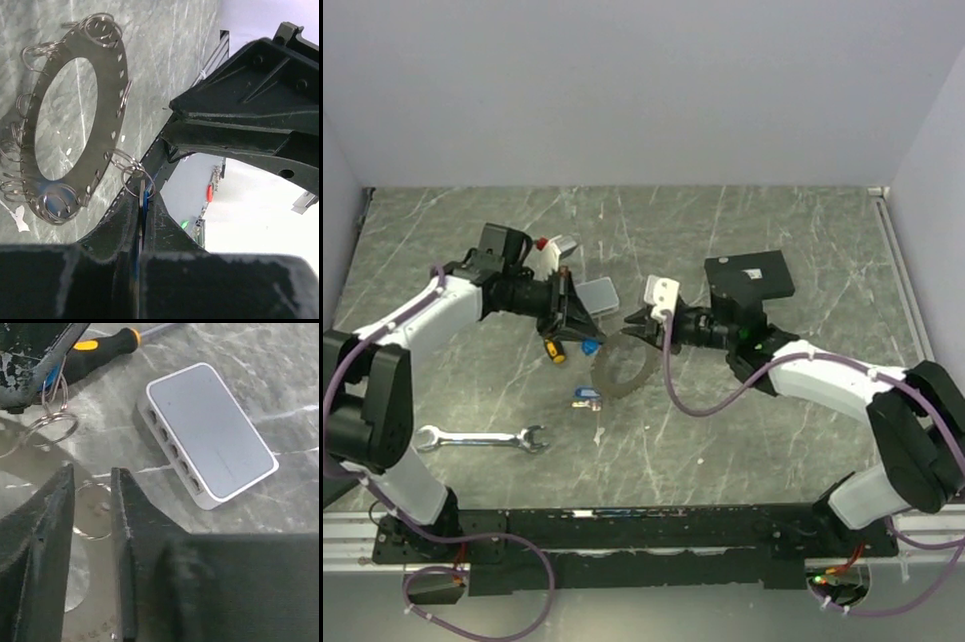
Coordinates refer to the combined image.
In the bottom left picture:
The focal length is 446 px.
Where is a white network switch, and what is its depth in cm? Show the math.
Position in the image: (207, 431)
Endpoints: (168, 374), (242, 491)
Span in the image = √((242 - 168)² + (491 - 374)²) = 138 px
Actual span ≈ 10.3 cm
Depth = focal length × actual span / span in the image = 446 × 10.3 / 138 = 33.3 cm
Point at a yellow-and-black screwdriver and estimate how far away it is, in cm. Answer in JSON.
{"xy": [119, 342], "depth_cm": 35.1}
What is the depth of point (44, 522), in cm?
9.6
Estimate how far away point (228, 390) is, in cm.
35.7
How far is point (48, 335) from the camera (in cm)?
15.0
